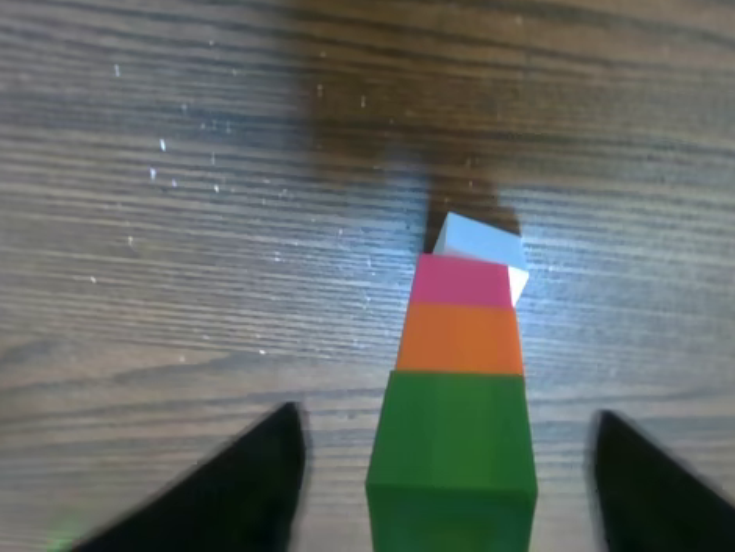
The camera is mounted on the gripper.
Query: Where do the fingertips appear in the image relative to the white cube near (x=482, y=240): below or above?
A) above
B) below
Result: B) below
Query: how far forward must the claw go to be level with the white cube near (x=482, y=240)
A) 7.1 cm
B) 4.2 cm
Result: A) 7.1 cm
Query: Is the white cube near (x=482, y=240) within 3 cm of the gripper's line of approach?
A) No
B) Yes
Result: B) Yes
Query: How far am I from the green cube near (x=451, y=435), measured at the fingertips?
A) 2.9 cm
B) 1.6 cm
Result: B) 1.6 cm
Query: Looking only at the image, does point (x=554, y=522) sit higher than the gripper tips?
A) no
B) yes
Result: A) no
